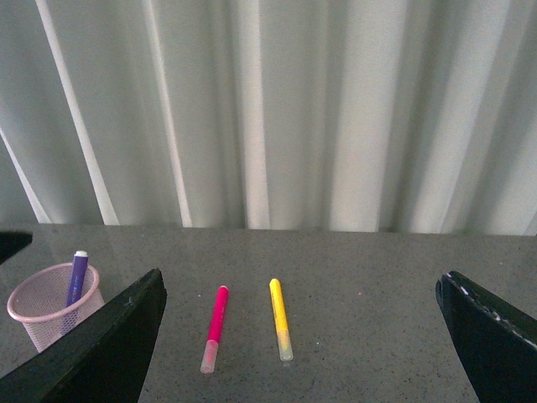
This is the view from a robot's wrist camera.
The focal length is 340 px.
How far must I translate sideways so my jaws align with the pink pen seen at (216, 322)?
left 7.7 centimeters

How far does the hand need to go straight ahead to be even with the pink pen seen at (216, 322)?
22.6 centimeters

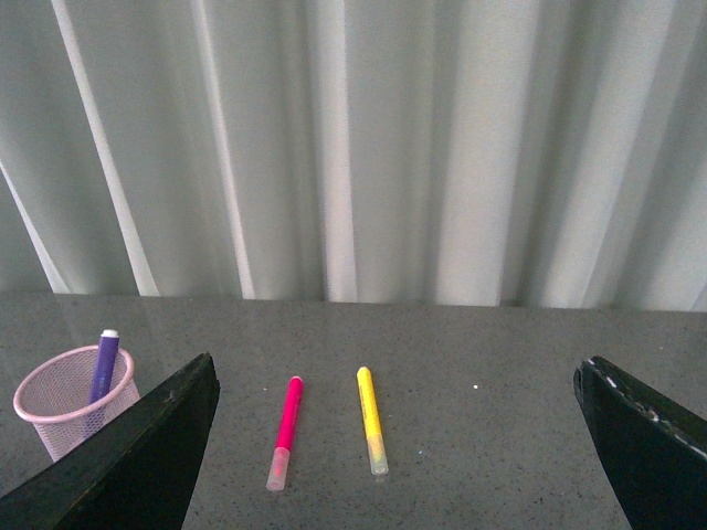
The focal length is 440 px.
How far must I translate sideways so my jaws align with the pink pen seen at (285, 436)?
left 7.5 centimeters

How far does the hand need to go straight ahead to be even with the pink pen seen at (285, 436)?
21.2 centimeters

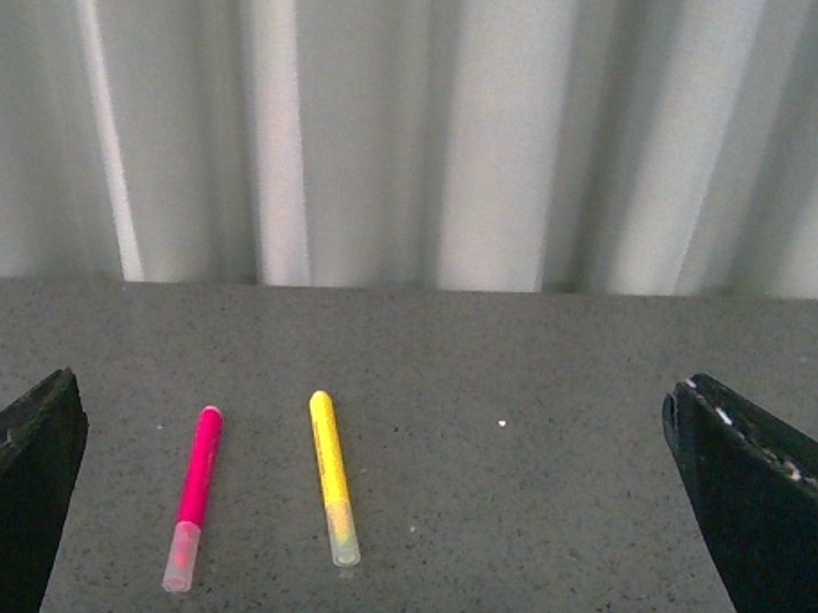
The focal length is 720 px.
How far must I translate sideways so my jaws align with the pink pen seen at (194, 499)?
left 7.6 centimeters

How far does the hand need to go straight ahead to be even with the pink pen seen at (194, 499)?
21.6 centimeters

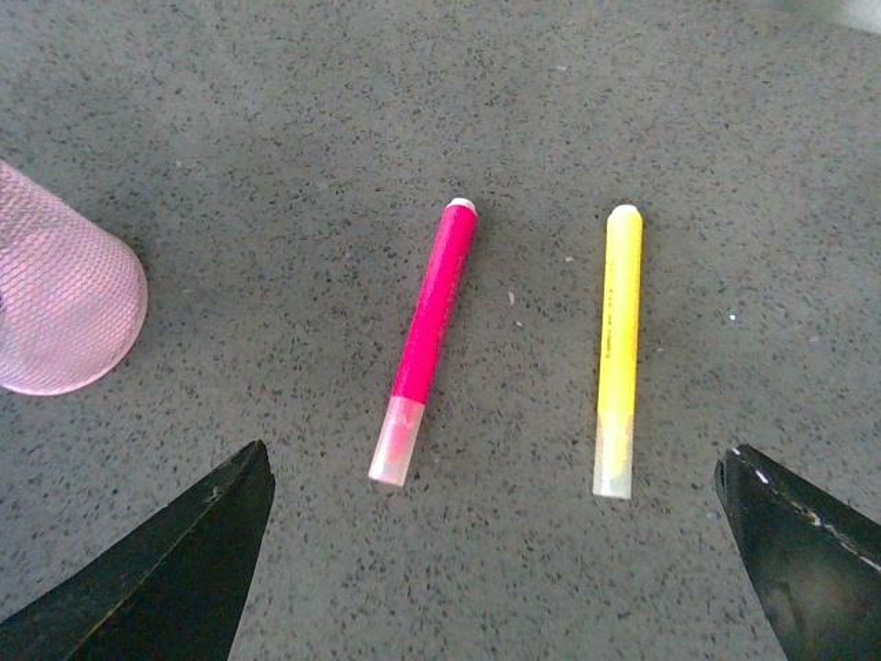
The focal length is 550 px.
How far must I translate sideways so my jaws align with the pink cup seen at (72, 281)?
left 14.3 centimeters

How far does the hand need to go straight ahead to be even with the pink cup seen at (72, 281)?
10.6 centimeters

